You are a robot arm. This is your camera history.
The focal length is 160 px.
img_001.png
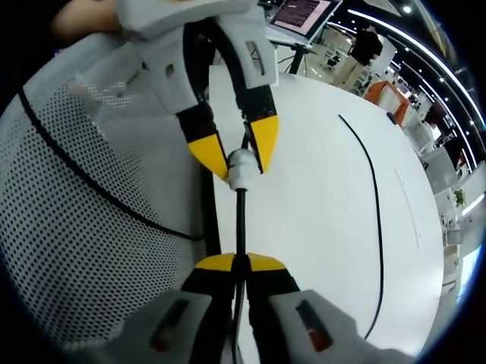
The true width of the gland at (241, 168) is 2.2 cm.
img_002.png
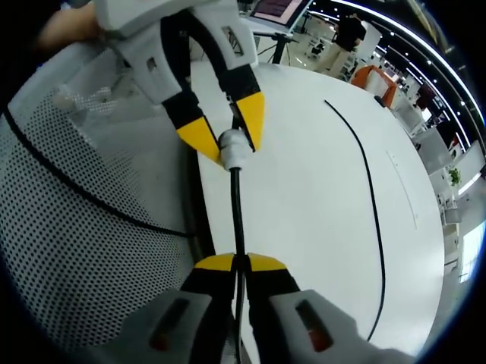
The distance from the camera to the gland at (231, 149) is 10.5 cm.
